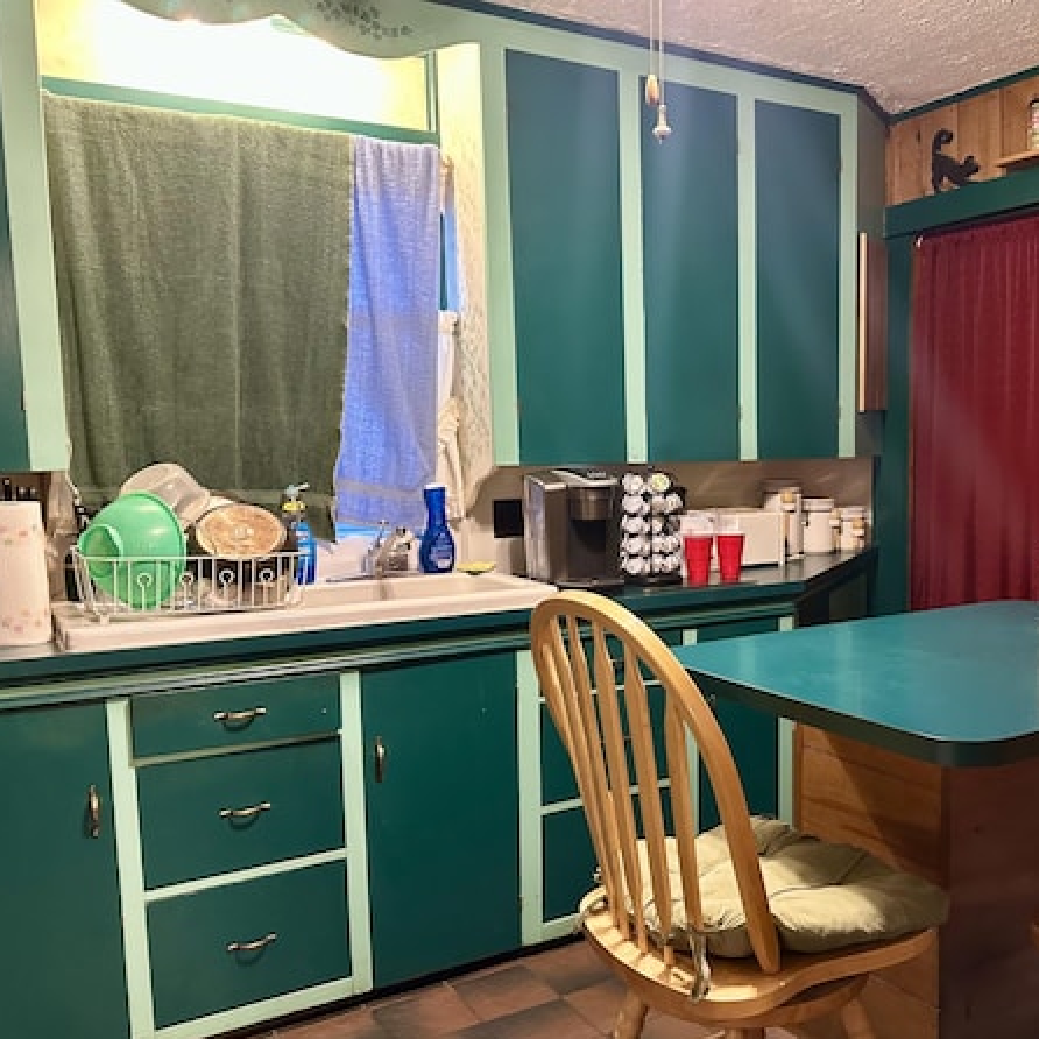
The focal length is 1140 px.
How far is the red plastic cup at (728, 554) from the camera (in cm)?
309.0
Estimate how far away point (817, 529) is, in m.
3.641
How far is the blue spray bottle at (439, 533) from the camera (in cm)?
296.5
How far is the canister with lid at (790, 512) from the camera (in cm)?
356.8
